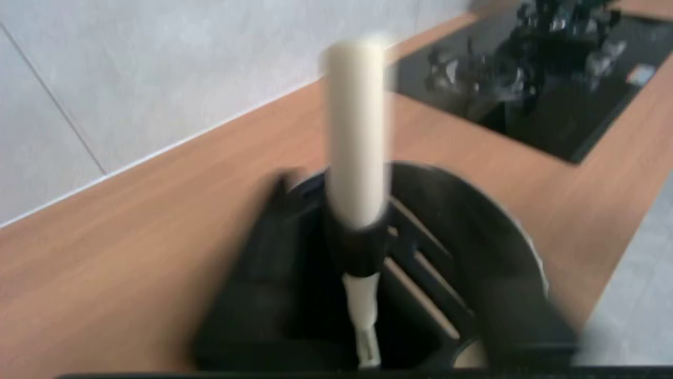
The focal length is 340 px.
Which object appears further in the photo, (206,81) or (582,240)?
(206,81)

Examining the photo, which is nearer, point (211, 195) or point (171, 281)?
point (171, 281)

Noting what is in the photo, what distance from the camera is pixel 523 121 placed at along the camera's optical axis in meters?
0.510

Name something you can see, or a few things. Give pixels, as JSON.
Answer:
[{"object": "handle", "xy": [358, 137]}]

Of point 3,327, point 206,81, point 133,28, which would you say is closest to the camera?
point 3,327

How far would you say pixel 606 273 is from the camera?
13.57 inches

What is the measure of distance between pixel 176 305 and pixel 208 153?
29.6cm

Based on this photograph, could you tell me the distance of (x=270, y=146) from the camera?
60.9 cm

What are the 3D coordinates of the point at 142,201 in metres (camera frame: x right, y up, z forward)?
(-0.287, -0.010, 0.504)

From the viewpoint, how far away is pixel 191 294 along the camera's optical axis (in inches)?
15.22

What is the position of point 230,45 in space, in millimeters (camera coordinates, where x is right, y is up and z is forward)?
(-184, 262, 597)

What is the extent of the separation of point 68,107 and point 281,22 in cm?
38.2

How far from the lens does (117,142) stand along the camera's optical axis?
0.542m

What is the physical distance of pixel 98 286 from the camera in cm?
39.4

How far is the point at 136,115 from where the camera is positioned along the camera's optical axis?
21.35 inches

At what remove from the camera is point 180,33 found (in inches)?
20.78

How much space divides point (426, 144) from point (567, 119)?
0.221 meters

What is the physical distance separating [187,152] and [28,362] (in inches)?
14.20
